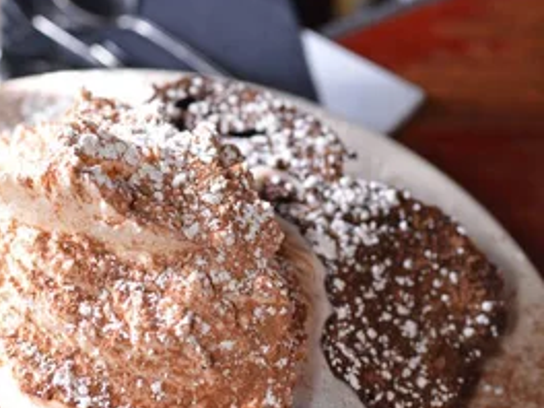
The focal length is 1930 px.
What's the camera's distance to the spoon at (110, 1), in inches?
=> 31.9
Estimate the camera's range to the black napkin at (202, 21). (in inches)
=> 31.2
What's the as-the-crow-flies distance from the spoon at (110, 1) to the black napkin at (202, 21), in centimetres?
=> 4.3
